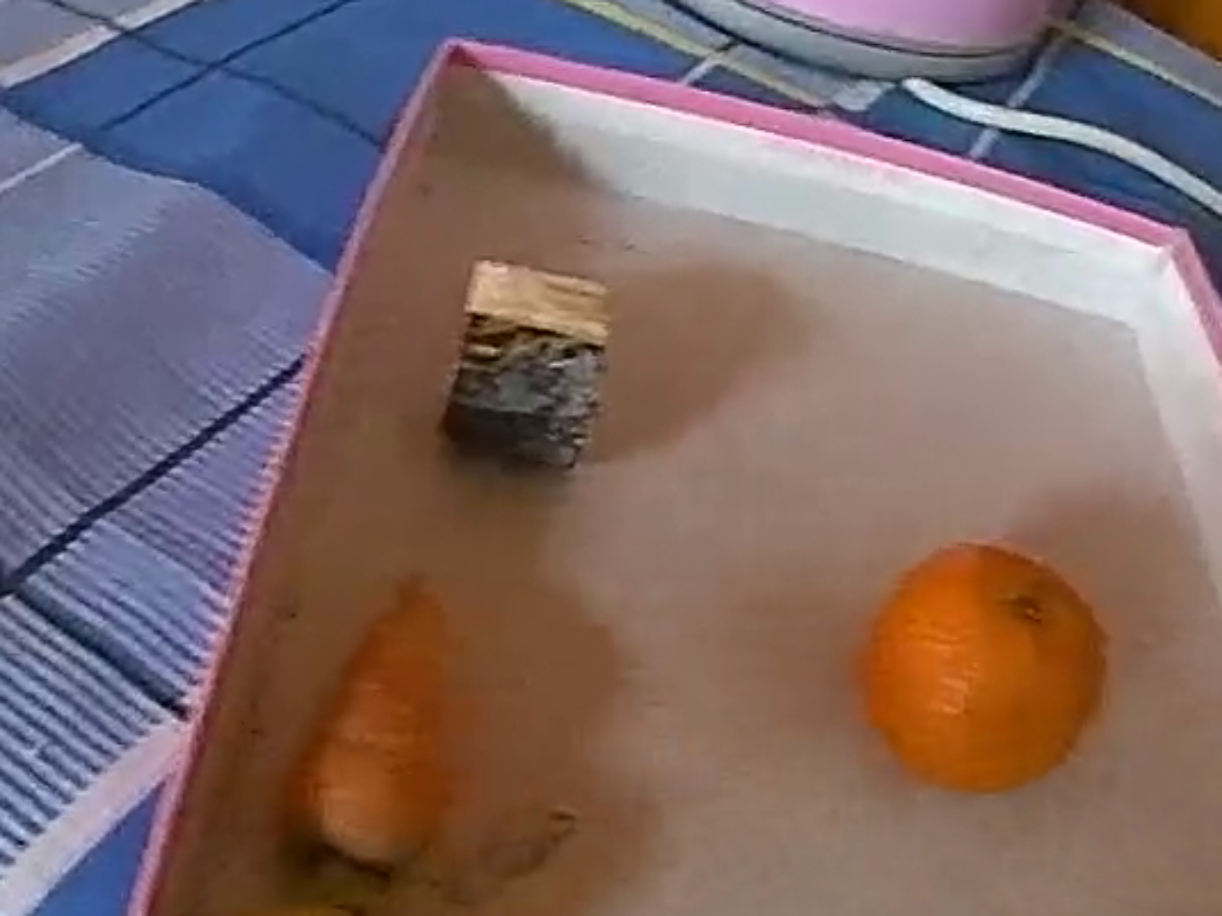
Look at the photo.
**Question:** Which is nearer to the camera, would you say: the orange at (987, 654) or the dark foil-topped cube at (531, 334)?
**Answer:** orange

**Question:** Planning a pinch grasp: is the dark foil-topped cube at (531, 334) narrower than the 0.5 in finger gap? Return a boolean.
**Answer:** false

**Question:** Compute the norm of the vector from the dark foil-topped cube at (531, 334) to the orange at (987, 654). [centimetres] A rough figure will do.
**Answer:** 9

